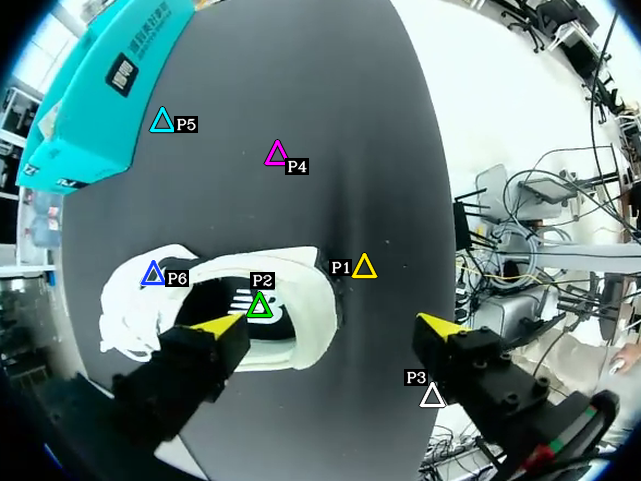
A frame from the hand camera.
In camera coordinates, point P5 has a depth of 23.2 cm.
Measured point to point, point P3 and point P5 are 51.1 cm apart.
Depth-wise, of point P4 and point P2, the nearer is point P2.
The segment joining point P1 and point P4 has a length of 14.7 cm.
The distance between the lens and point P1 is 22.0 cm.
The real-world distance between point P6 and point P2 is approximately 11.0 cm.
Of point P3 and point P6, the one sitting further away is point P3.
